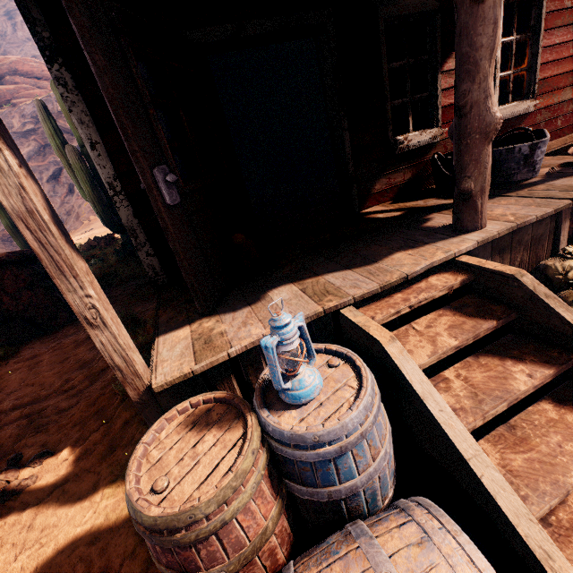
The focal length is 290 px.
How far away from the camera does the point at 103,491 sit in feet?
7.17

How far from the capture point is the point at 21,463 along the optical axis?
269 cm

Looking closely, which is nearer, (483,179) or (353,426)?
(353,426)

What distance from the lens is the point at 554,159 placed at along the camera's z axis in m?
4.19

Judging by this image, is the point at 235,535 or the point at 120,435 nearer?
the point at 235,535

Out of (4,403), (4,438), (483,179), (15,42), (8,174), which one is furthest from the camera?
(15,42)

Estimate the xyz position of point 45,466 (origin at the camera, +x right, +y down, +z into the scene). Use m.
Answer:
(-2.18, 1.63, 2.59)

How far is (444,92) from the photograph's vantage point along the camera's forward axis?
13.5 ft

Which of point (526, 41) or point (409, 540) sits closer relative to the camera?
point (409, 540)

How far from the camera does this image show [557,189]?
10.1 feet

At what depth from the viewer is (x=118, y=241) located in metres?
11.6

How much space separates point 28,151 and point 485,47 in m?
36.9

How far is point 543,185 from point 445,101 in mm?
1857

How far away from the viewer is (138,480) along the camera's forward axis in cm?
124

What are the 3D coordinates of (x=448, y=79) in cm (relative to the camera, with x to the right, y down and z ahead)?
(228, -293, 405)

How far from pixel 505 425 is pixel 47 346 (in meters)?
6.23

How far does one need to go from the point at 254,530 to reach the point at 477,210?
2.84m

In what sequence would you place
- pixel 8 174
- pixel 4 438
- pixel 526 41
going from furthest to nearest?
1. pixel 526 41
2. pixel 4 438
3. pixel 8 174

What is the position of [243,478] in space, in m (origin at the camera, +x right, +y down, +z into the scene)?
(-0.17, 0.77, 1.14)

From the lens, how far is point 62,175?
84.7 ft

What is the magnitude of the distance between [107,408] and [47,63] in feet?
11.0

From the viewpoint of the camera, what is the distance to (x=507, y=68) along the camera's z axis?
5934 millimetres

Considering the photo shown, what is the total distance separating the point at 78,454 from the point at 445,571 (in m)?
2.98
